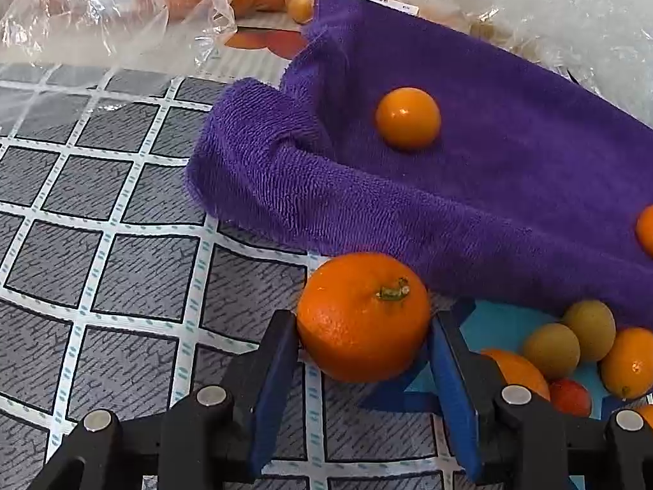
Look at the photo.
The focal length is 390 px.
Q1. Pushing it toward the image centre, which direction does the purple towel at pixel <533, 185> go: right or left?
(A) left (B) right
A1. (A)

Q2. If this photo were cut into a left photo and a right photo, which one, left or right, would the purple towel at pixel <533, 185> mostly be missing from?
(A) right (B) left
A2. (B)

